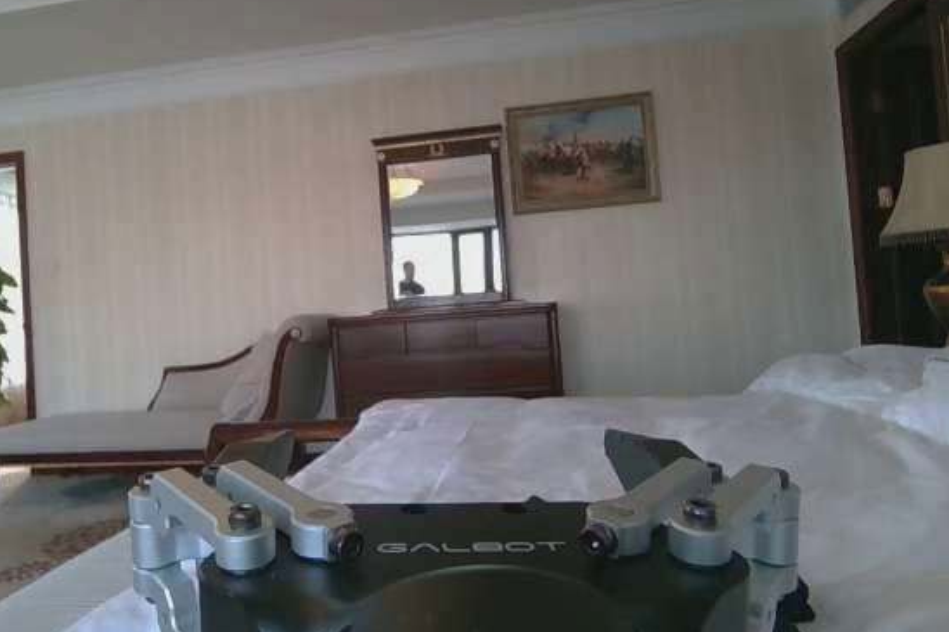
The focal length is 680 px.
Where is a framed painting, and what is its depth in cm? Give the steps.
Location: (581, 153)
Opposite edges: (510, 160), (655, 146)
Size in pixels = sqrt((655 - 510)^2 + (160 - 146)^2) = 146 px
Actual size: about 77.2 cm
Distance from the camera = focal length * actual size / size in pixels = 680 * 77.2 / 146 = 359.6 cm
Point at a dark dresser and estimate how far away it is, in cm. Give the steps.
Location: (501, 347)
Opposite edges: (332, 367), (558, 344)
Size in pixels = sqrt((558 - 332)^2 + (367 - 344)^2) = 227 px
Actual size: about 112.0 cm
Distance from the camera = focal length * actual size / size in pixels = 680 * 112.0 / 227 = 335.5 cm
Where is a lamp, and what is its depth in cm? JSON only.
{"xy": [927, 213], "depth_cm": 222.7}
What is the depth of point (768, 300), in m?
3.538
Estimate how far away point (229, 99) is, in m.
4.056
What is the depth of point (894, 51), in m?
3.258
